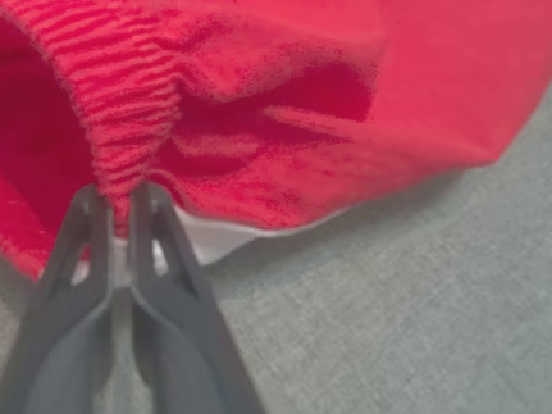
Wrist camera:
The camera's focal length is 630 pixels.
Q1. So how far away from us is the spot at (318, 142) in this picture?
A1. 5.8 inches

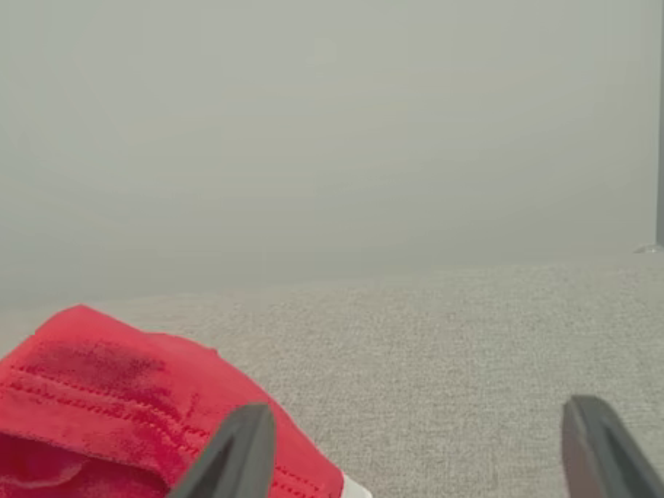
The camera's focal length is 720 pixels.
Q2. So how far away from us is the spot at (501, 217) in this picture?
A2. 29.1 inches

